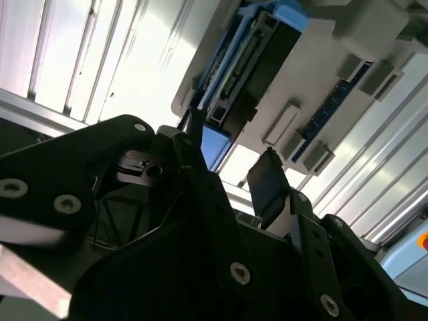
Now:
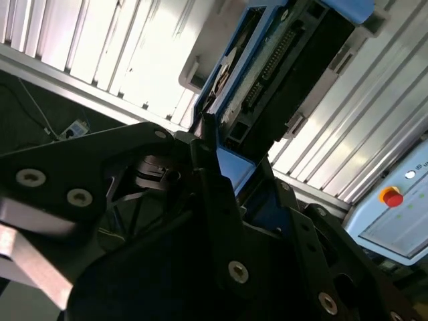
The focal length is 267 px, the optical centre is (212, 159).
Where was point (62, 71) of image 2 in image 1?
[25, 97]
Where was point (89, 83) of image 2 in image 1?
[60, 112]
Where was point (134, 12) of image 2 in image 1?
[113, 22]
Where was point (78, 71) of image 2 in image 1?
[45, 99]
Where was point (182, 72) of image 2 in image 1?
[176, 98]
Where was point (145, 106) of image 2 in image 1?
hidden
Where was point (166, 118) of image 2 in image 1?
hidden
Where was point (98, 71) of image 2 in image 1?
[71, 97]
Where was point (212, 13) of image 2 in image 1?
[214, 22]
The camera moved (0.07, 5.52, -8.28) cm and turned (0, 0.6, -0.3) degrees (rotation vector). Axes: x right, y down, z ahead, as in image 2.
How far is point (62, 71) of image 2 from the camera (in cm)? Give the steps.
Match in image 1: (25, 97)
Lens distortion: small
Without the rotation = (25, 97) rotated by (0, -0.6, 0.3) degrees = (21, 96)
Shift in x = 21 − 62 = -41 px
Pixels from centre = 21 − 212 = -191 px
Depth = (focal length × move right − pixels from centre × move ahead) ÷ shift = (267 × 0.07 − (-191) × (-8.28)) ÷ (-41) = (18.69 − 1581.48) ÷ (-41) = -1562.79 ÷ (-41) = 38.1 cm
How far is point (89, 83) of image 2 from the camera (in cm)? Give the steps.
Match in image 1: (60, 112)
Lens distortion: small
Without the rotation = (60, 112) rotated by (0, -0.6, 0.3) degrees = (57, 111)
Shift in x = 57 − 89 = -32 px
Pixels from centre = 57 − 212 = -155 px
Depth = (focal length × move right − pixels from centre × move ahead) ÷ shift = (267 × 0.07 − (-155) × (-8.28)) ÷ (-32) = (18.69 − 1283.4) ÷ (-32) = -1264.71 ÷ (-32) = 39.5 cm
